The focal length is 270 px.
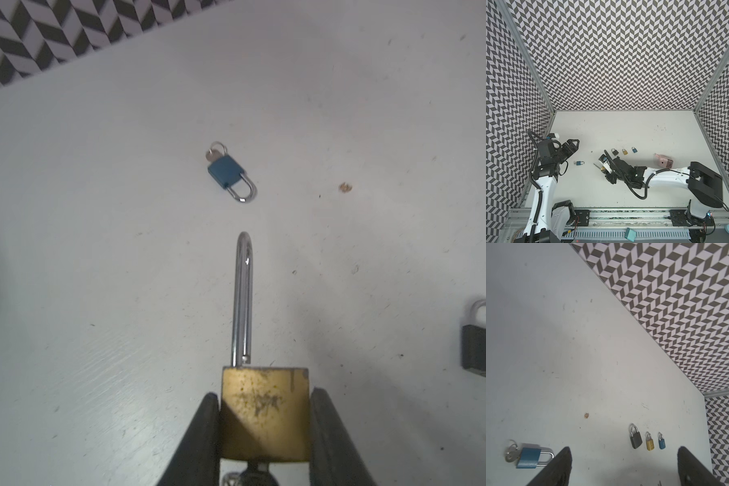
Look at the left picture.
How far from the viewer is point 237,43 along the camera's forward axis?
35.7cm

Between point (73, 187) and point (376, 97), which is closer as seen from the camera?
point (73, 187)

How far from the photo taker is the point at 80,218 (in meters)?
0.249

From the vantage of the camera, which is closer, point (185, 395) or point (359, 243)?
point (185, 395)

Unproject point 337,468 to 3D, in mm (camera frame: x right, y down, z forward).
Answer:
(21, 47, 57)

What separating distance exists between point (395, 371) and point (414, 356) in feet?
0.059

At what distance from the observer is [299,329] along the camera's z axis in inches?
7.67

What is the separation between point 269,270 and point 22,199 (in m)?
0.236

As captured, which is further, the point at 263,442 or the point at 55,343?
the point at 55,343

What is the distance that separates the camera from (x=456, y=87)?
0.994 feet

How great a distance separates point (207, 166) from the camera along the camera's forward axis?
0.881ft

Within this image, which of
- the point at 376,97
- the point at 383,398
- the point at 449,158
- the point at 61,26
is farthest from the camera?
the point at 61,26

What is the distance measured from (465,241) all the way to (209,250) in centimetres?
21.3

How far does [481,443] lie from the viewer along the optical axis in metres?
0.156

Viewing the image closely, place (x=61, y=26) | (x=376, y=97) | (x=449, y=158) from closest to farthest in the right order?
1. (x=449, y=158)
2. (x=376, y=97)
3. (x=61, y=26)

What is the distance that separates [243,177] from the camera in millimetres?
255

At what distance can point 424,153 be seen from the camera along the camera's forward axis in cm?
26.3

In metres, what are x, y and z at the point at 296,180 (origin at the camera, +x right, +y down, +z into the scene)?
(0.053, -0.054, 0.255)

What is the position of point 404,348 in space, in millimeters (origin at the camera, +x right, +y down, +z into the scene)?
(115, 70, 184)

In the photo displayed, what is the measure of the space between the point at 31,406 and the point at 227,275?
155mm

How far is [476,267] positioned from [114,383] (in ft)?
0.937

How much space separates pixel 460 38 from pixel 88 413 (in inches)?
21.34

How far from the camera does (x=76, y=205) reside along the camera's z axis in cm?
25.5
